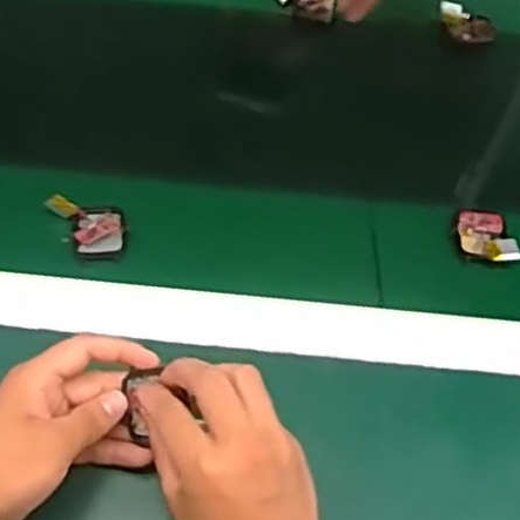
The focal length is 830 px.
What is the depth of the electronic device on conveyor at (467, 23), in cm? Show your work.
Opposite edges: (439, 9), (495, 38)
Actual size ≈ 5.6 cm
Size in pixels = sqrt((495 - 439)^2 + (38 - 9)^2) = 63 px
Depth = focal length * actual size / size in pixels = 830 * 5.6 / 63 = 73.8 cm
